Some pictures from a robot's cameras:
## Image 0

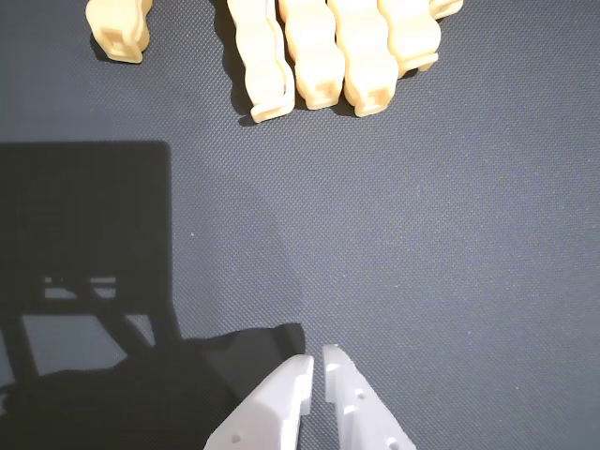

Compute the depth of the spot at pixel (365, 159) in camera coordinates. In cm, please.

13.8 cm

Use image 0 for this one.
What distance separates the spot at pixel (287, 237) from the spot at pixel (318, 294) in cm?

1.7 cm

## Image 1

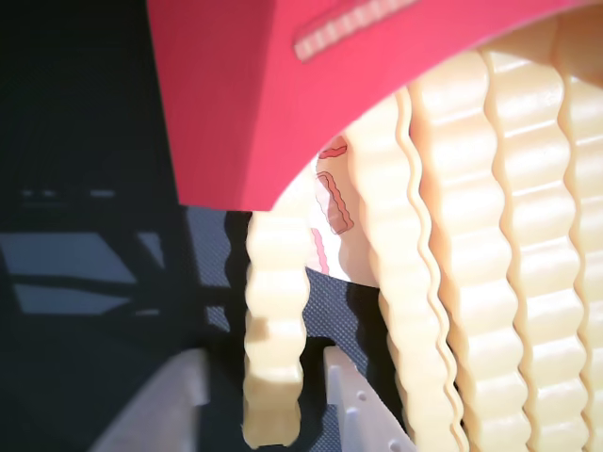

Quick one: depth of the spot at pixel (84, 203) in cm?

10.8 cm

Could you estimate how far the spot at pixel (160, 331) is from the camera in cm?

11.3 cm

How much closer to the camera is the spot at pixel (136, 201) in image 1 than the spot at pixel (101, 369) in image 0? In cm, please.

2.8 cm

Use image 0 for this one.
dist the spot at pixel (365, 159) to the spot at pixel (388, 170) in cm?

0.7 cm

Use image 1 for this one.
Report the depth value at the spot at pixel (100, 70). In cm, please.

10.2 cm

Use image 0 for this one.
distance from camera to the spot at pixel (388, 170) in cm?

13.8 cm

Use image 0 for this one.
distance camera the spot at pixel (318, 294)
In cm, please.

13.7 cm

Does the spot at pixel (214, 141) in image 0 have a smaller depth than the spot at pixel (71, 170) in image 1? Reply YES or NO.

NO

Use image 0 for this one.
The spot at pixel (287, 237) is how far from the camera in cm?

13.7 cm

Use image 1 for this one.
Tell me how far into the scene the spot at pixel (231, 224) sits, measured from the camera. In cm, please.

10.7 cm

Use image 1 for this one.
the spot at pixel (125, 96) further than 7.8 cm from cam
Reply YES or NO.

YES

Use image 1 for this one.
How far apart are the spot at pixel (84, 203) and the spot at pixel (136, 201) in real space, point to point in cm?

1.5 cm

